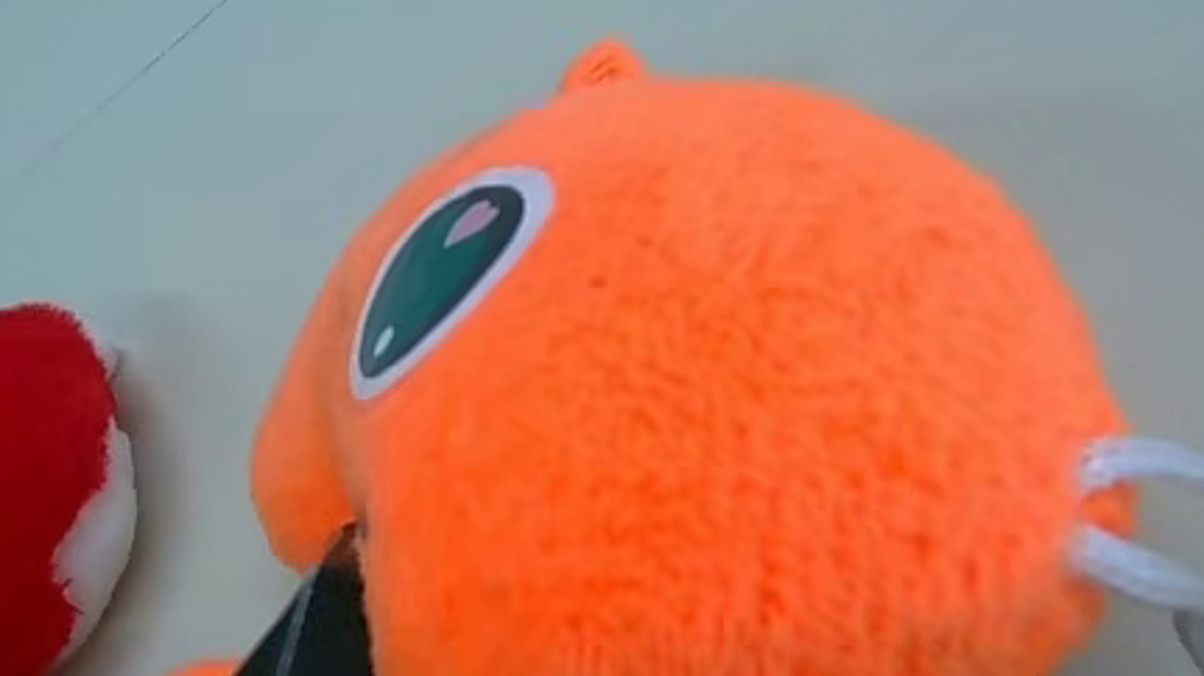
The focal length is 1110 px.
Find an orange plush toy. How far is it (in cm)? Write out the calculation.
Pixel: (696, 395)
Opposite edges: (376, 648), (1091, 445)
Apparent size = √((1091 − 376)² + (648 − 445)²) = 743 px
Real size ≈ 4.2 cm
Distance from the camera = focal length × real size / apparent size = 1110 × 4.2 / 743 = 6.3 cm
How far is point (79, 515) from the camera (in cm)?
16.3
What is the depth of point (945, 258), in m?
0.07
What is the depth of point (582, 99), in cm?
9.2
